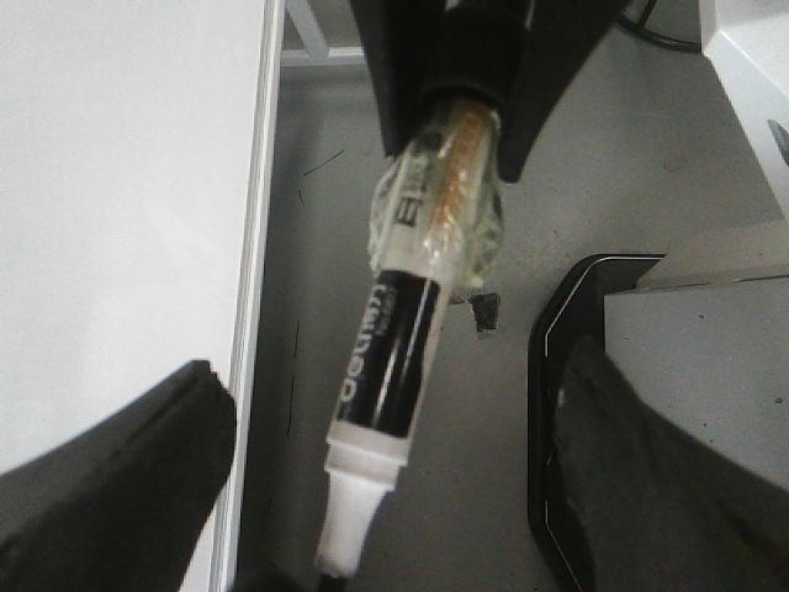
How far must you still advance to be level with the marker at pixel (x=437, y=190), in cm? 2.6 cm.
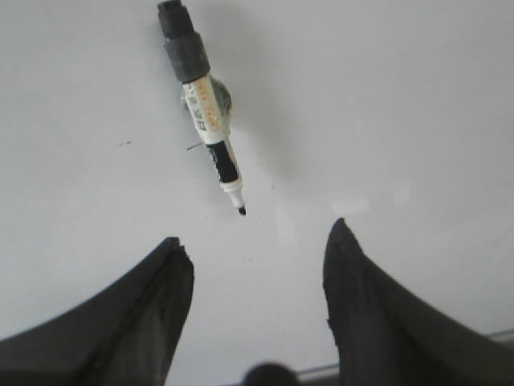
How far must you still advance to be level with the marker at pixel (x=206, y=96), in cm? 12.5 cm.
